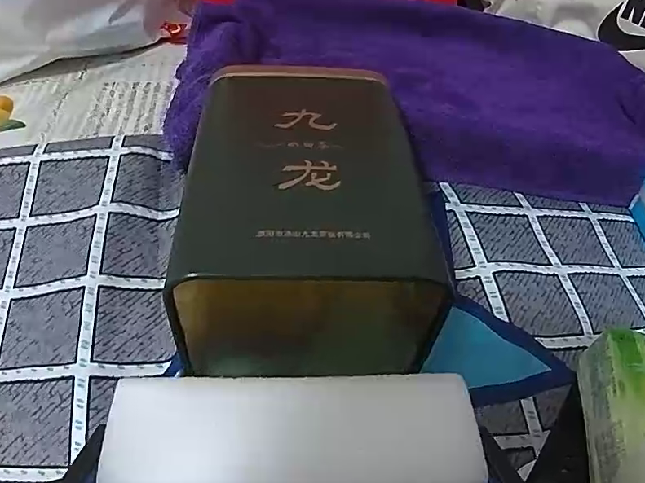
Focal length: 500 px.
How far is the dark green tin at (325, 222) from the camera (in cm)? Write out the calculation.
Real span ≈ 7.5 cm
Edges: (177, 222), (434, 222)
Apparent span = 434 − 177 = 257 px
Distance = focal length × real span ÷ apparent span = 500 × 7.5 ÷ 257 = 14.6 cm
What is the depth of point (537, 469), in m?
0.139
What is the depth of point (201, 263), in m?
0.129
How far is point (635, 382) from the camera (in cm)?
13.2
